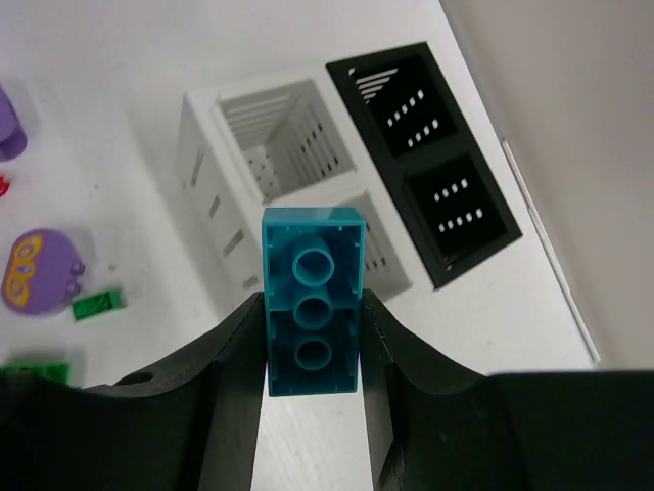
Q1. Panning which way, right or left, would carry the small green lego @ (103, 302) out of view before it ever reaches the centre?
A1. right

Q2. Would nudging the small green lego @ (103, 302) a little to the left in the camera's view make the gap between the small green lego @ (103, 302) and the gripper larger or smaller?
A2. larger

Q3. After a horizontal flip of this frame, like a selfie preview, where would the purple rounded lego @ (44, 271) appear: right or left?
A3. right

